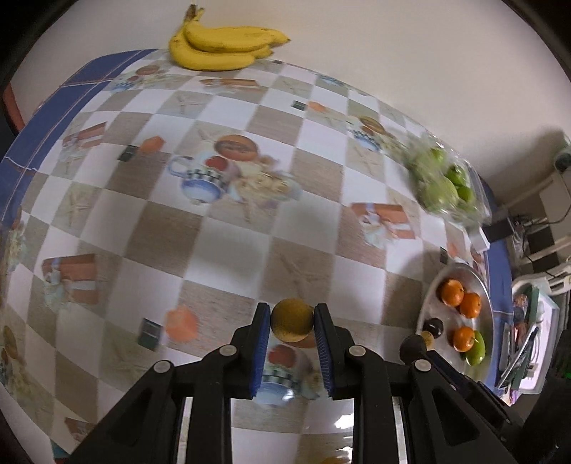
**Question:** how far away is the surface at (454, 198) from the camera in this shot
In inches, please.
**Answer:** 10.6 in

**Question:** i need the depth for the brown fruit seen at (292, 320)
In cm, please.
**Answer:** 11.5 cm

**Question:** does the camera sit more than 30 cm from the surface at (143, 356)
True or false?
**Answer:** False

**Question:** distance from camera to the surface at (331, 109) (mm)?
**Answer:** 296 mm

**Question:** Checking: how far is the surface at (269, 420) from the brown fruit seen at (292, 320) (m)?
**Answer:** 0.122 m

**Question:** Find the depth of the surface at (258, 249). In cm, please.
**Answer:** 20.0 cm

